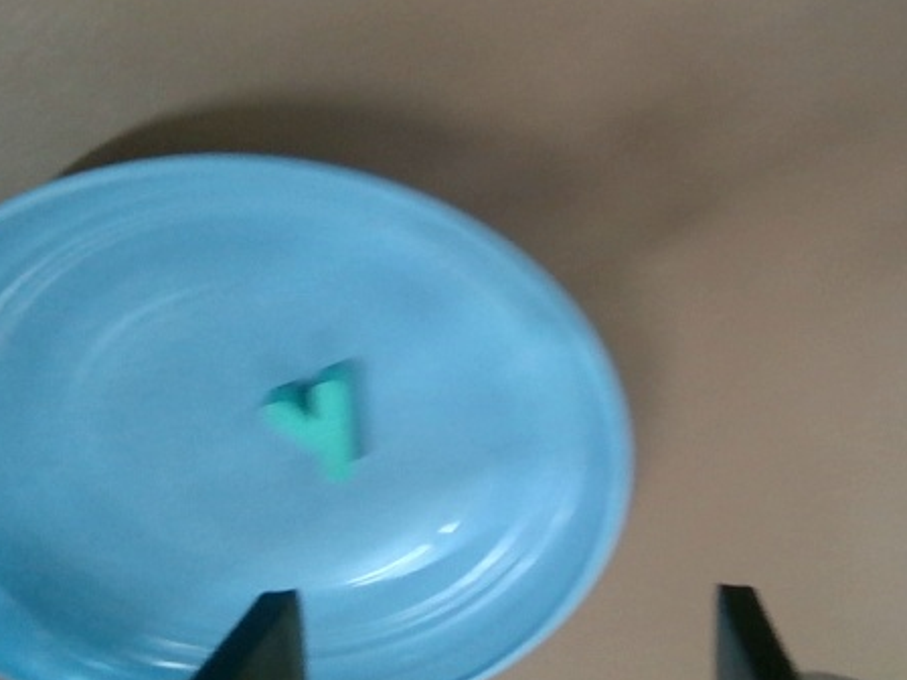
Prompt: I need the distance between the fingertips and the blue plate at column 555, row 428.
Response: 2.9in

